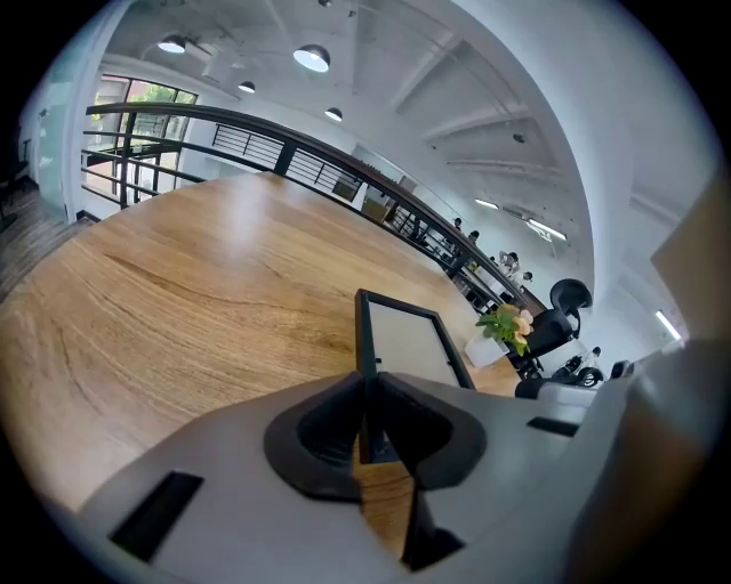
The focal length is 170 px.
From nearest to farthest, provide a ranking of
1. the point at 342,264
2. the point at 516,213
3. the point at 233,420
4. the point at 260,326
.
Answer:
the point at 233,420
the point at 260,326
the point at 342,264
the point at 516,213

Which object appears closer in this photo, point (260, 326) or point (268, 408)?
point (268, 408)

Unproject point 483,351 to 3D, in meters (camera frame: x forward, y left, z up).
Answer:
(0.293, -0.235, -0.124)

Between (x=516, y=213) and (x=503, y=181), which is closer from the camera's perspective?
(x=503, y=181)

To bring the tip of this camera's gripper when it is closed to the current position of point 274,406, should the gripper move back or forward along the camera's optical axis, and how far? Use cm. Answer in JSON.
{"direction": "back", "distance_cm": 4.7}

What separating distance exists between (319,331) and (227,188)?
41.7 cm

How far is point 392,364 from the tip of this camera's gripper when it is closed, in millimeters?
24

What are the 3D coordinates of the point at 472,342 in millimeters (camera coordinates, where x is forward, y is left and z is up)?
(316, -221, -111)

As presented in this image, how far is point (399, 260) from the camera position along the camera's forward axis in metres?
0.552

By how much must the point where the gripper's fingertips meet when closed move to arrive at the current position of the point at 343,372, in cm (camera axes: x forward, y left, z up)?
(4.8, 3.0, -2.8)

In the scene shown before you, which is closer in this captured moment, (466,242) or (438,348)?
(438,348)

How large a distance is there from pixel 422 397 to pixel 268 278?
201 millimetres

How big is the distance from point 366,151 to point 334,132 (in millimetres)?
1182

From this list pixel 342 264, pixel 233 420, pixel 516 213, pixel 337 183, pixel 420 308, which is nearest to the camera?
pixel 233 420

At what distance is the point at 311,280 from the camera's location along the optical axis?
9.37 inches

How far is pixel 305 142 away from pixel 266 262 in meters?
0.791

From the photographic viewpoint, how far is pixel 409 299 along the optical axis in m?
0.370

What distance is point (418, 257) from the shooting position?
0.790 meters

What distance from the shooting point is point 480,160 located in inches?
131.42

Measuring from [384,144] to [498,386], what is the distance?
20.603ft

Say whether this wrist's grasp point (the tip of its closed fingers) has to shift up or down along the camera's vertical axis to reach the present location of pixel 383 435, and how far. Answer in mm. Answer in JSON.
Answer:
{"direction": "down", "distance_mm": 44}

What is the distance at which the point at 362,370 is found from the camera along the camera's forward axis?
114 mm

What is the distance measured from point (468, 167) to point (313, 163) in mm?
4560

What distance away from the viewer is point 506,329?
10.28 inches

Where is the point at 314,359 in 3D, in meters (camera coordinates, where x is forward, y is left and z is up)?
(0.152, 0.048, -0.066)

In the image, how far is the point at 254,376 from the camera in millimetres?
111

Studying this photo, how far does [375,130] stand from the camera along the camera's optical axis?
159.42 inches
